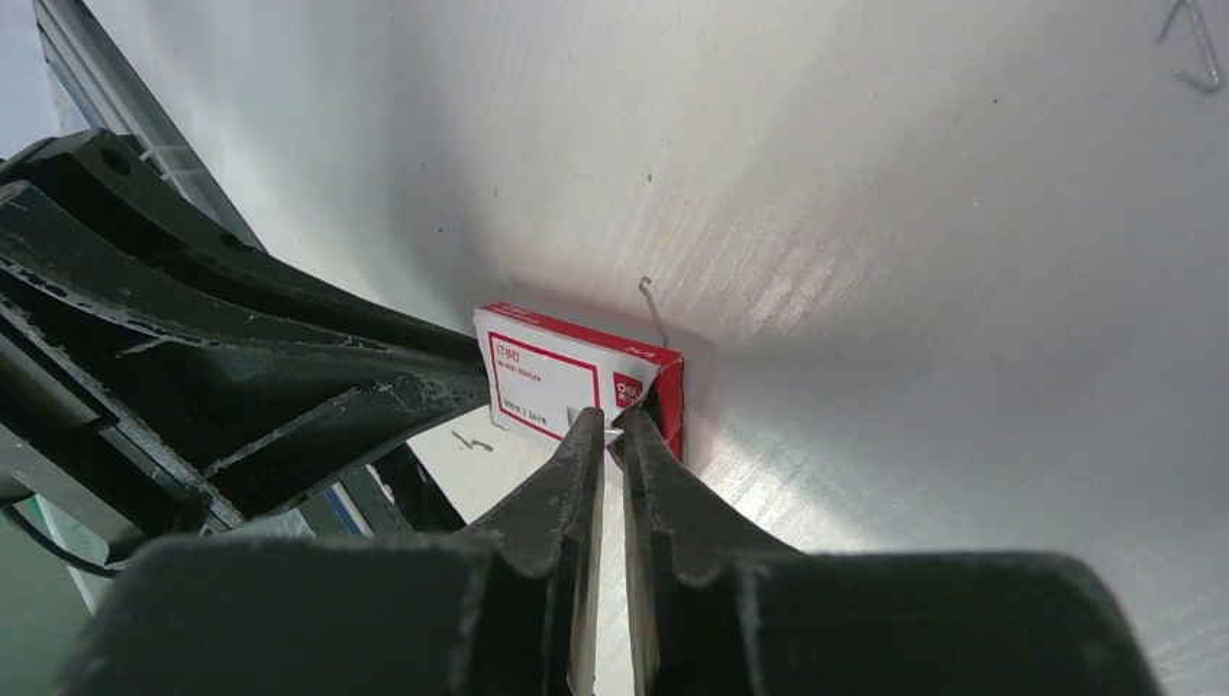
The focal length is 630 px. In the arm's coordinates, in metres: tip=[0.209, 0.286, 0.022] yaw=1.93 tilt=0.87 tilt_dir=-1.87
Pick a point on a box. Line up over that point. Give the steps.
Box: pixel (565, 369)
Spot straight below the gripper: (656, 396)
Offset right in the picture ≈ -0.021 m
Offset up in the picture ≈ 0.006 m
Picture right, in the arm's axes = (cos(yaw), sin(yaw)) = (cos(1.93), sin(1.93)) = (-0.352, 0.936)
Picture up, in the arm's axes = (-sin(yaw), cos(yaw)) = (-0.936, -0.352)
Move = offset right × picture right + offset up × picture up = -0.021 × (-0.352, 0.936) + 0.006 × (-0.936, -0.352) = (0.002, -0.022) m
New position = tip + move = (0.209, 0.286) + (0.002, -0.022) = (0.211, 0.264) m
Distance to move = √(0.002² + (-0.022)²) = 0.022 m
Already lined up (within 0.02 m)? 0.022 ≥ 0.02, so no
